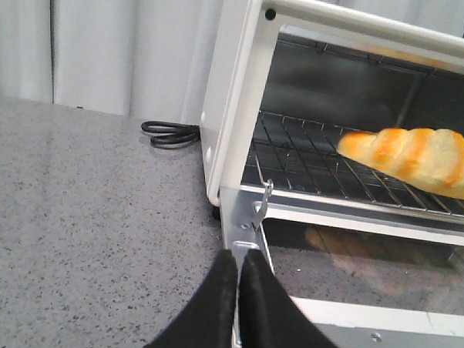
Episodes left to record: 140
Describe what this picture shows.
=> An open toaster oven with a bread-like item on its wire rack sits on a grey speckled counter, with a dark gripper in the foreground.
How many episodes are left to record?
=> 140 episodes
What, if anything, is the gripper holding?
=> Nothing
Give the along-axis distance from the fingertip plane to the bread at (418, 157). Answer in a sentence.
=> The gripper's remaining advance to be level with the bread at (418, 157) is 20.9 cm.
